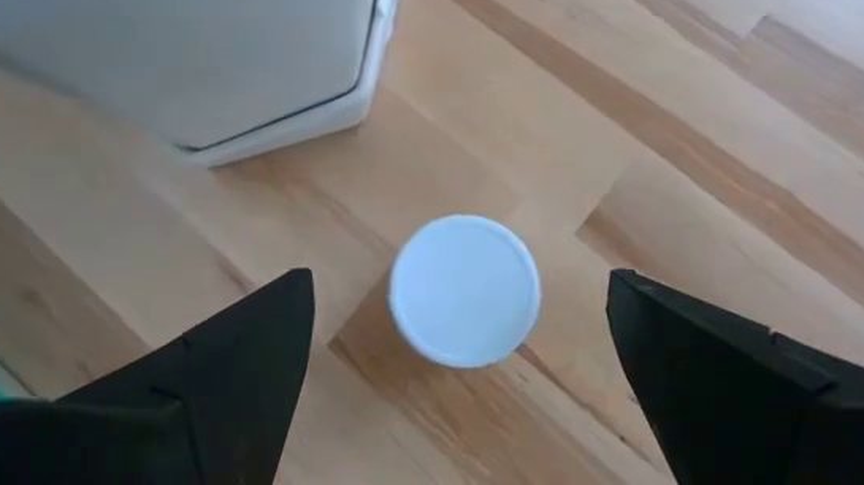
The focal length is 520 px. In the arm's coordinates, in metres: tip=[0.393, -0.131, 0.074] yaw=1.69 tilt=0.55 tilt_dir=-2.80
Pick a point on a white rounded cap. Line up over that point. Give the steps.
White rounded cap: pixel (465, 284)
Where the gripper would land: (472, 288)
Error right in the picture ≈ -0.002 m
Error up in the picture ≈ 0.001 m
Picture right, in the arm's axes = (cos(yaw), sin(yaw)) = (cos(1.69), sin(1.69)) = (-0.119, 0.993)
Picture up, in the arm's axes = (-sin(yaw), cos(yaw)) = (-0.993, -0.119)
Move = error right × picture right + error up × picture up = -0.002 × (-0.119, 0.993) + 0.001 × (-0.993, -0.119) = (-0.001, -0.002) m
New position = tip + move = (0.393, -0.131) + (-0.001, -0.002) = (0.392, -0.133) m
Distance to move = √((-0.001)² + (-0.002)²) = 0.002 m
Lined up already (within 0.02 m)? 0.002 < 0.02, so yes
